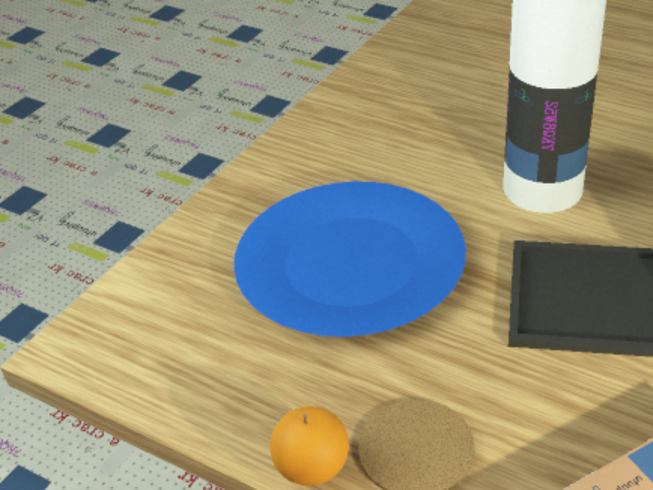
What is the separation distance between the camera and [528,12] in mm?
842

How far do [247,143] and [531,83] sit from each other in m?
1.58

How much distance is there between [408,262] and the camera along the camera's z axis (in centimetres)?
93.3

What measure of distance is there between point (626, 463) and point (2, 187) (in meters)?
1.97

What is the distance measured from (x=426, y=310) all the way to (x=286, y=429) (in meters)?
0.20

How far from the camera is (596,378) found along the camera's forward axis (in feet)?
2.63

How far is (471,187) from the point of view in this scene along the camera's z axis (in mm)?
1023

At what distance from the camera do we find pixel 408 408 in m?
0.79

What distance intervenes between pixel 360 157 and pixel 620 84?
1.180 feet

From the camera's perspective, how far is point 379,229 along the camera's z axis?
3.199ft

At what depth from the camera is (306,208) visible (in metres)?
1.00

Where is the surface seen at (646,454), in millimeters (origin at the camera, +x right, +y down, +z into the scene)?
(247, 163, 696)

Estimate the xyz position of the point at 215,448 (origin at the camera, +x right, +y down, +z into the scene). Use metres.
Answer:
(-0.092, 0.170, 0.786)

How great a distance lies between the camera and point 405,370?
0.83 metres
